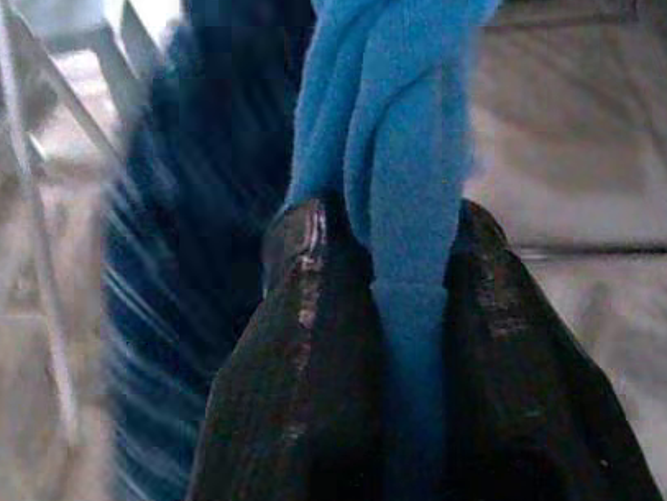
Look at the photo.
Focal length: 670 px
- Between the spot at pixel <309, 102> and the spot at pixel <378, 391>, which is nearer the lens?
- the spot at pixel <378, 391>
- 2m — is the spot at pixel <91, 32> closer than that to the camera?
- yep
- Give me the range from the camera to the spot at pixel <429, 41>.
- 0.070m
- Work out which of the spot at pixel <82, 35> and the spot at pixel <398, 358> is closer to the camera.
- the spot at pixel <398, 358>
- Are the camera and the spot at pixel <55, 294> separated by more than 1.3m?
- nope
